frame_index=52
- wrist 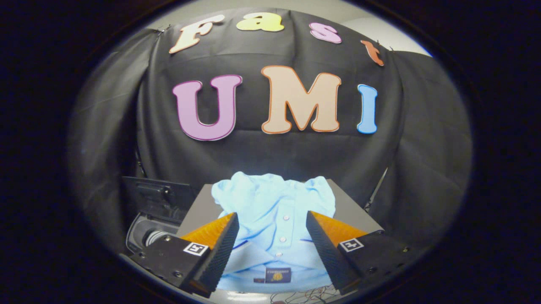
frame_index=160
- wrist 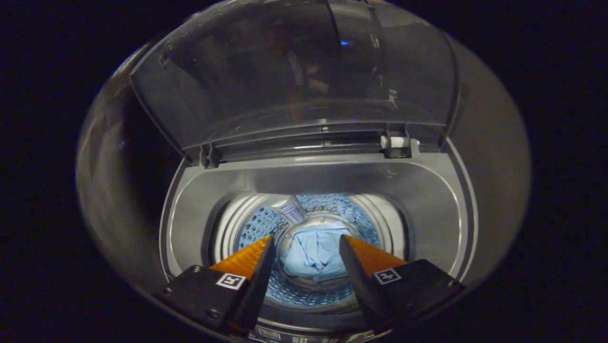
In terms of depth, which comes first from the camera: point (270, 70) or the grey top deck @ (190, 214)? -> Point (270, 70)
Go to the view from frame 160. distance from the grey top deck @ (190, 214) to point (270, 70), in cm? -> 22.3 centimetres
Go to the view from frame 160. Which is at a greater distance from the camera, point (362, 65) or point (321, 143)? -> Point (321, 143)
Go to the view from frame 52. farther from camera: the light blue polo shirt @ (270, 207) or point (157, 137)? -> Point (157, 137)
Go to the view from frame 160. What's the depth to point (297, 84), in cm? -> 10.9 centimetres
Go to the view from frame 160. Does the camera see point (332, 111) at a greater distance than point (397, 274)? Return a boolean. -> True
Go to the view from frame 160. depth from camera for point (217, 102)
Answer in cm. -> 11.9 centimetres
